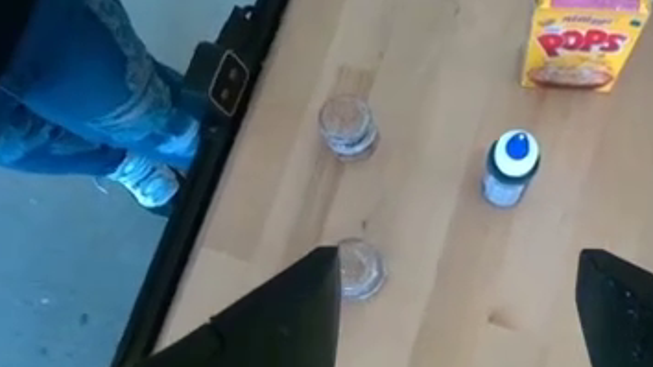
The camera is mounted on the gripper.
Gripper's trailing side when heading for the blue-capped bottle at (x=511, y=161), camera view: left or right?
Left
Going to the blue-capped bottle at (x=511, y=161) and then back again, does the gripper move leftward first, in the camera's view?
No
